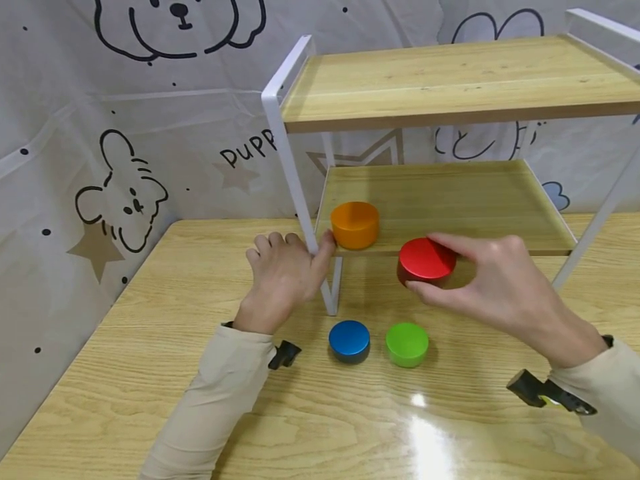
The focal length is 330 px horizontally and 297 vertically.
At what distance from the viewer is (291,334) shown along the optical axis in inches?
18.87

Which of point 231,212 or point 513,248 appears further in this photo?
point 231,212

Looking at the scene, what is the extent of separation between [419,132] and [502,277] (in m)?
0.352

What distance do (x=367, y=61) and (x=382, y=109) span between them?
0.143 metres

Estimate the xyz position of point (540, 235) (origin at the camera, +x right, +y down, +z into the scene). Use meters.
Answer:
(0.241, -0.005, 0.345)

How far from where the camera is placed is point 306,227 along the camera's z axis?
348 millimetres

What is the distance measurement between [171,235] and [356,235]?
0.486 meters

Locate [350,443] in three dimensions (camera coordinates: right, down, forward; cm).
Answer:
(3.5, 25.6, 36.9)

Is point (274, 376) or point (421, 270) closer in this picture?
point (421, 270)

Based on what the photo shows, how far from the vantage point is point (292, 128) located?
0.265 metres

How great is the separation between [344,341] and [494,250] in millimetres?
240

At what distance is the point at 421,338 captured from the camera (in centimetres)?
40.6

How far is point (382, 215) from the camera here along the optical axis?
41.2cm

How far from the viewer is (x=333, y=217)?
368 mm

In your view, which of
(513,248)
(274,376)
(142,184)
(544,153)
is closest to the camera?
(513,248)

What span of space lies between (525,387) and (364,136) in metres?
0.427

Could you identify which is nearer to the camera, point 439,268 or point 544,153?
point 439,268

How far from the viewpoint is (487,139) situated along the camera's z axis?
52.5 cm

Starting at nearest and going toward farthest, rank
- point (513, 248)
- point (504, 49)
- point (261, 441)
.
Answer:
point (513, 248) → point (504, 49) → point (261, 441)

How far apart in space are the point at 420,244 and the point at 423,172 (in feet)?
0.649

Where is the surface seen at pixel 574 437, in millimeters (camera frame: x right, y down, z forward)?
(272, 236, 336)

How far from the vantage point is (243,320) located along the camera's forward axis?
12.91 inches

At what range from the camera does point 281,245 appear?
392 mm
